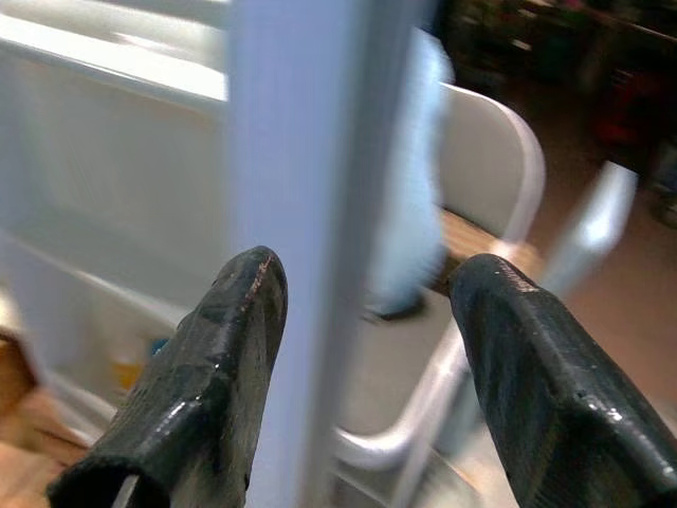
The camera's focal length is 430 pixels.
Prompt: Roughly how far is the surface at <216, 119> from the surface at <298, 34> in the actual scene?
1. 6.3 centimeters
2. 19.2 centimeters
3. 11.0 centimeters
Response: 1. 6.3 centimeters

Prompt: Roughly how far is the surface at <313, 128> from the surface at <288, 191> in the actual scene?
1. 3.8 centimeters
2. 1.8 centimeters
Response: 1. 3.8 centimeters

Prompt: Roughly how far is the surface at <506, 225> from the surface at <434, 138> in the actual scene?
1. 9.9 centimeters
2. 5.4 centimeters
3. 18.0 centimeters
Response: 3. 18.0 centimeters

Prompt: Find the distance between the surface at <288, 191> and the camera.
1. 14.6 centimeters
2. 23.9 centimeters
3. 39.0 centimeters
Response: 2. 23.9 centimeters

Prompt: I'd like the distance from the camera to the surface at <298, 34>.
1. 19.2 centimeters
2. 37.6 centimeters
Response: 1. 19.2 centimeters

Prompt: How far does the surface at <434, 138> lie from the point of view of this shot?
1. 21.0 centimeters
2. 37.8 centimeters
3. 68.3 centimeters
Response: 3. 68.3 centimeters

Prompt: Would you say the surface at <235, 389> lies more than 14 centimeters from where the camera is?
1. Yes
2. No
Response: 2. No

